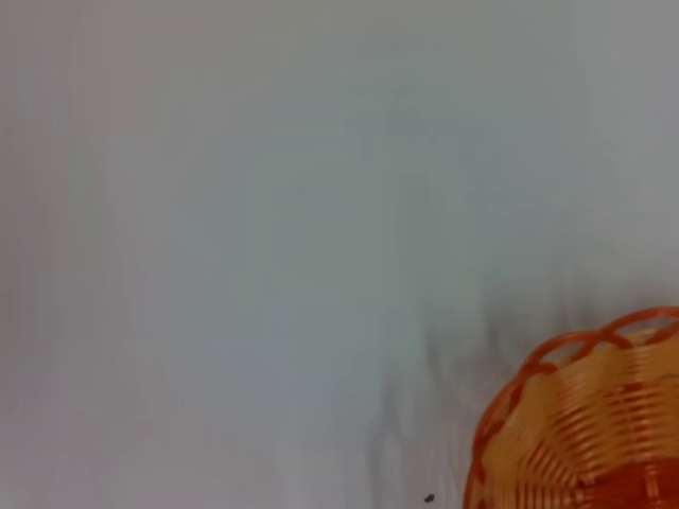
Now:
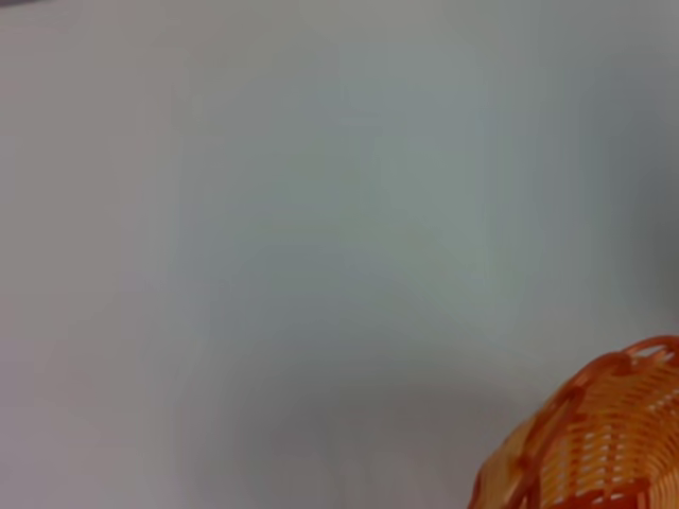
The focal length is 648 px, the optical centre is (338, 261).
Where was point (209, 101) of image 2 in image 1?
out of view
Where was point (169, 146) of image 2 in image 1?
out of view
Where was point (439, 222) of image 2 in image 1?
out of view
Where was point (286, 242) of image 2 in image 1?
[550, 80]
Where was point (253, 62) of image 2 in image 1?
out of view
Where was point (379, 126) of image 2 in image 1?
out of view
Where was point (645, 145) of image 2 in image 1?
out of view
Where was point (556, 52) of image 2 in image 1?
out of view
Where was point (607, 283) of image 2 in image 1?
out of view
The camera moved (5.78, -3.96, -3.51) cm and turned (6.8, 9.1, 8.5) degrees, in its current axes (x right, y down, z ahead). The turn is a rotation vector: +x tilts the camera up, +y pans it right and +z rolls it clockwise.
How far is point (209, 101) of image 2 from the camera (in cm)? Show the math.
Match in image 1: out of view, so can't triangulate
Depth ≈ 32.8 cm
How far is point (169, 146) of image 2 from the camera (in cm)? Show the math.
Match in image 1: out of view, so can't triangulate
Depth ≈ 32.4 cm
